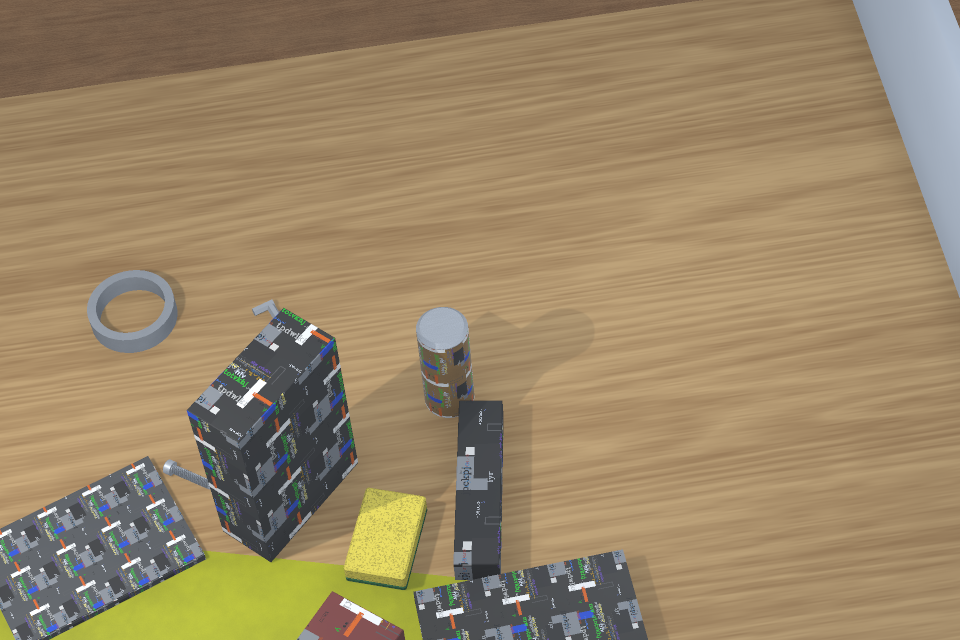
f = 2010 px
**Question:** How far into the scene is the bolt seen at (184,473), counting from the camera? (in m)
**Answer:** 2.08

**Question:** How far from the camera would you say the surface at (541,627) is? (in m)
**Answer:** 1.95

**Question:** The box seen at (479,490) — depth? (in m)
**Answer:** 2.03

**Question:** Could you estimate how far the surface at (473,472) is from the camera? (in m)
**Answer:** 2.04

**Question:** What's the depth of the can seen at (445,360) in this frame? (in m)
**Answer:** 2.03

